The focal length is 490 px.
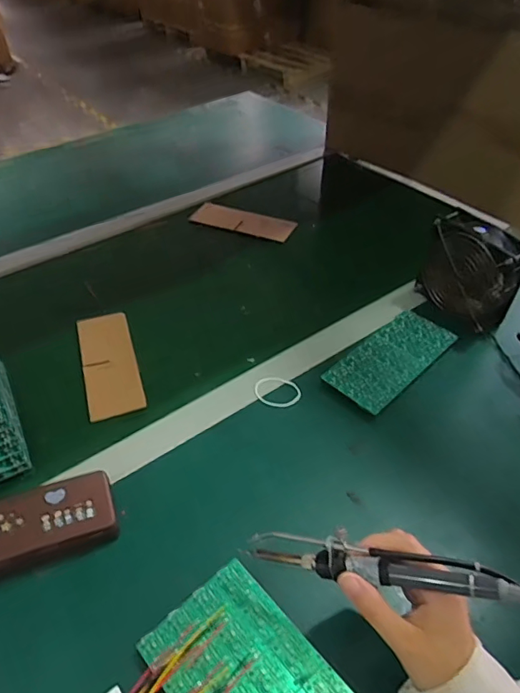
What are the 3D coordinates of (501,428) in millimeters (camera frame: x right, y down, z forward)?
(265, 92, 549)

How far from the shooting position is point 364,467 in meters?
0.509

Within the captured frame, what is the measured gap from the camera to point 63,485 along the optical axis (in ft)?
1.482

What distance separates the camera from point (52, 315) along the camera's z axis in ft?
2.278

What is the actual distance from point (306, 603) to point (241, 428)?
189 mm

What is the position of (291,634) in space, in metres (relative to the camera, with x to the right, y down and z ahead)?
(0.024, 0.227, 0.382)

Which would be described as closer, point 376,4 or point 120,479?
point 120,479

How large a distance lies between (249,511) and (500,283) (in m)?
0.394

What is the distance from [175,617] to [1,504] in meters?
0.188

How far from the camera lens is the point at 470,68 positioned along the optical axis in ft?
2.523

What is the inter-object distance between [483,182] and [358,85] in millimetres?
305

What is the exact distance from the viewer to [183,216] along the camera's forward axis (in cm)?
87.7

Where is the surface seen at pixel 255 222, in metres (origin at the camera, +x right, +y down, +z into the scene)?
(-0.009, -0.211, 0.849)

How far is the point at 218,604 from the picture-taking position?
0.398 meters

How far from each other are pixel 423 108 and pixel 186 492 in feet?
2.486

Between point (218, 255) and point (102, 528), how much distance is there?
47.2 centimetres

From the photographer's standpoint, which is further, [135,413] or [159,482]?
[135,413]

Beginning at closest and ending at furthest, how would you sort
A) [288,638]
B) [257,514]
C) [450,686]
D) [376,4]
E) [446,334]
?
1. [450,686]
2. [288,638]
3. [257,514]
4. [446,334]
5. [376,4]

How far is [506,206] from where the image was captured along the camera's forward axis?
0.838 meters

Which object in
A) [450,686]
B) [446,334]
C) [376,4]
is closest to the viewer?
[450,686]

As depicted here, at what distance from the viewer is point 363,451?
519 mm

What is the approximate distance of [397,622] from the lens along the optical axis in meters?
0.324

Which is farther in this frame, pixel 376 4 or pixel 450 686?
pixel 376 4
